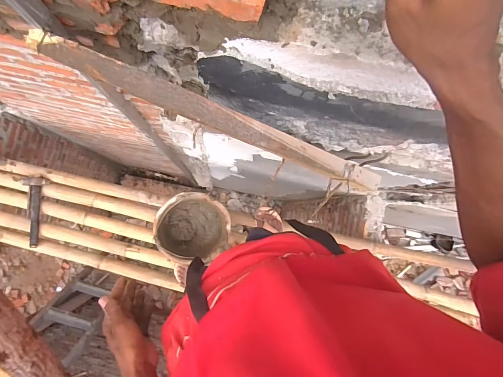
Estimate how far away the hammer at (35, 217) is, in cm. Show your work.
Opposite edges: (34, 177), (34, 248)
True size parallel to the image plane ≈ 32.1 cm
Apparent size = 248 - 177 = 71 px
Focal length ≈ 320 px
Distance = focal length × true size / apparent size = 320 × 32.1 / 71 = 144.7 cm
